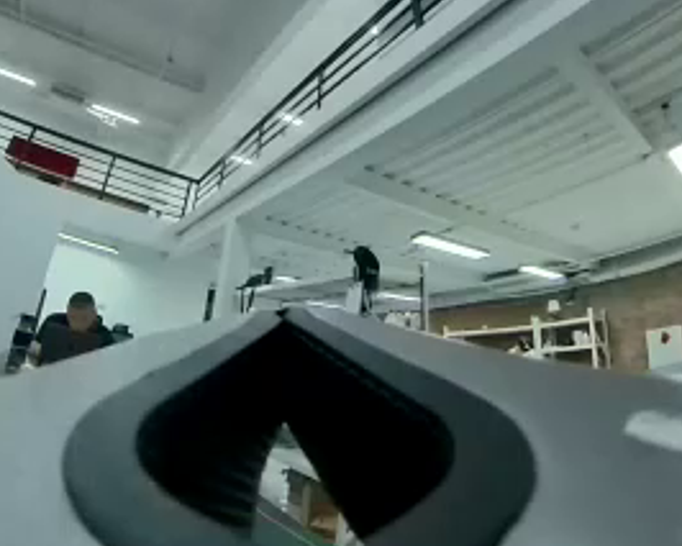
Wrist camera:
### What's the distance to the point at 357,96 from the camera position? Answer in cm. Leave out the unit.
236.1

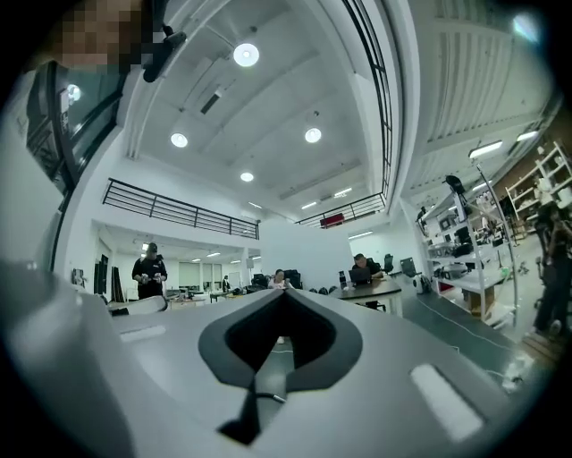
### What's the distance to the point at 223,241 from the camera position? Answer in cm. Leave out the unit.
474.9

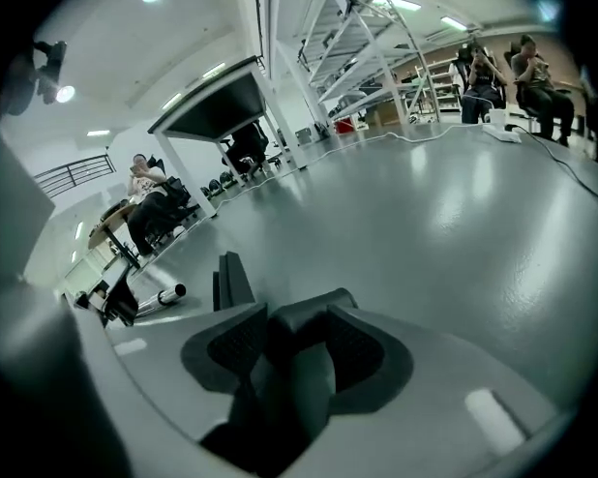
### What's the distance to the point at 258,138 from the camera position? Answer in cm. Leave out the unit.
153.0

